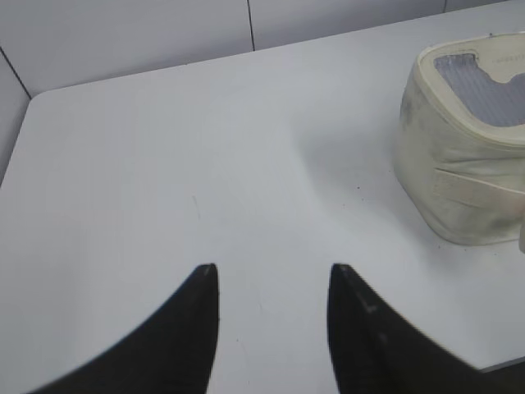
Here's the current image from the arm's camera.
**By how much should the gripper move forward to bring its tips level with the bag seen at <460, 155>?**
The bag seen at <460, 155> is 0.239 m ahead.

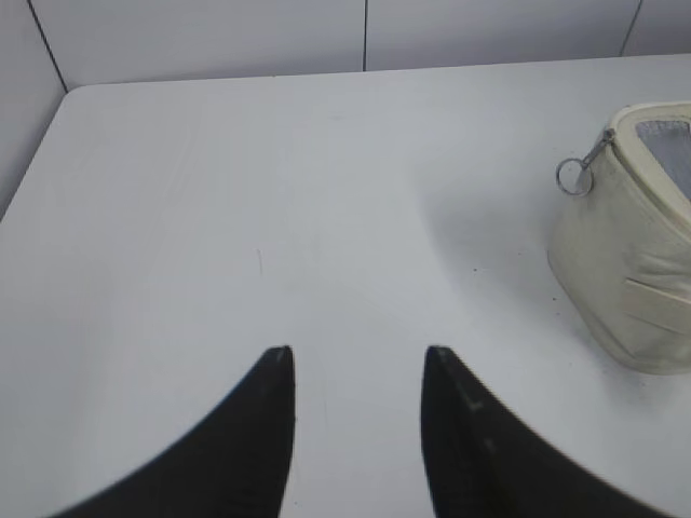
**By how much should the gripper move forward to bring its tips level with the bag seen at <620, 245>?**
The bag seen at <620, 245> is 0.235 m ahead.

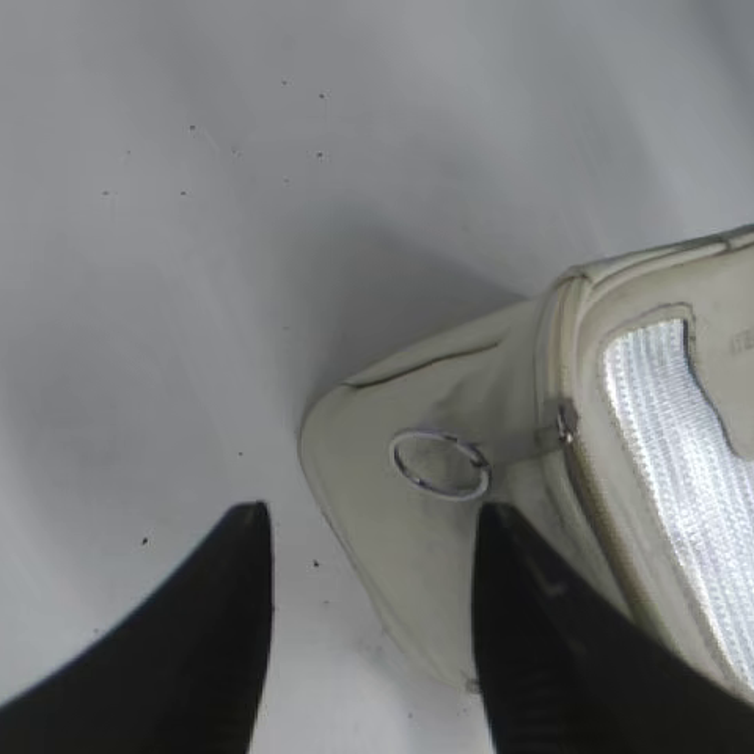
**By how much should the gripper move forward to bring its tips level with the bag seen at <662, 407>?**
The bag seen at <662, 407> is 0.091 m ahead.

